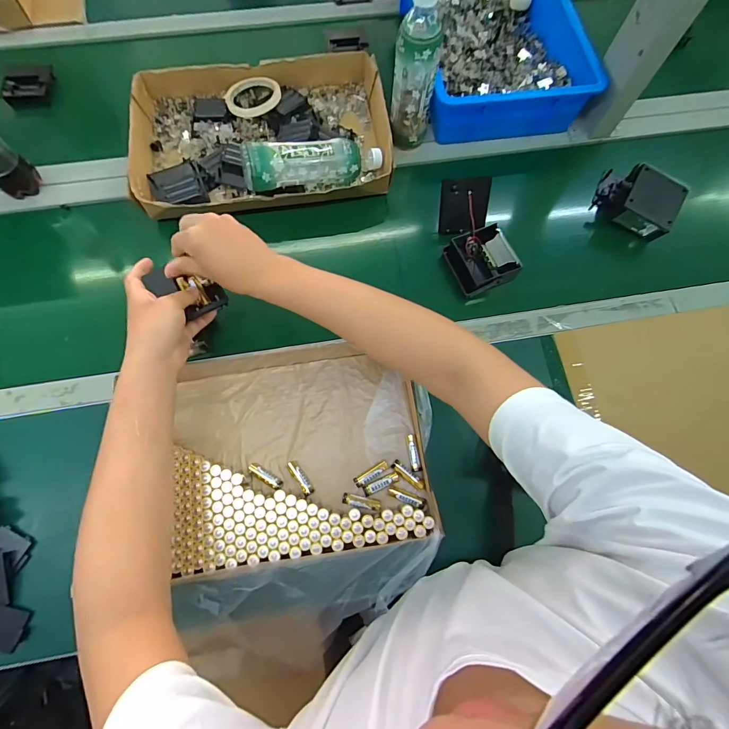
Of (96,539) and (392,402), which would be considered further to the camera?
(392,402)

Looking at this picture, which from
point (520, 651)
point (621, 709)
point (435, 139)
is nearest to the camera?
point (621, 709)

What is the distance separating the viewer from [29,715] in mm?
523

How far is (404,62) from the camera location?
53.9cm

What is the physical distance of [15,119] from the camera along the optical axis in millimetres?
707

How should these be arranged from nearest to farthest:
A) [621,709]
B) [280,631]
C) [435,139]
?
1. [621,709]
2. [280,631]
3. [435,139]

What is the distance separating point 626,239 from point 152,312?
76.2 centimetres

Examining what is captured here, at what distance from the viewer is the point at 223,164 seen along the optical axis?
2.030ft

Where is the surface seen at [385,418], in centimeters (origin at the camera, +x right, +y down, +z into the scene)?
(3.0, 7.5, 53.2)

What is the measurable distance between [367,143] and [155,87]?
38.6 cm

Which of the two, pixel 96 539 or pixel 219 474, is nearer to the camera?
pixel 96 539

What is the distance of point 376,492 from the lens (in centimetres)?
49.9

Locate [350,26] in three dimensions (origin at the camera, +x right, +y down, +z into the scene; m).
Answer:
(-0.028, -0.674, 0.763)

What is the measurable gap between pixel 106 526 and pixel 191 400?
0.226 m

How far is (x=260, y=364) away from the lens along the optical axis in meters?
0.541

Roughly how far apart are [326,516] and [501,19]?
0.970 m

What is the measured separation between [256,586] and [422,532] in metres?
0.195

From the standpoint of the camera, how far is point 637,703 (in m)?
0.178

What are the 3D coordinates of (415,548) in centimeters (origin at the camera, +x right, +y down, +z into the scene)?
(5.9, 21.6, 44.9)

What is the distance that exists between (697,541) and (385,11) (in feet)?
3.244

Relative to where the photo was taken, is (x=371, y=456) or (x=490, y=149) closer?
(x=371, y=456)

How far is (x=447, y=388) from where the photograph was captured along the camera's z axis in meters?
0.376

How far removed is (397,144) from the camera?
67.1cm
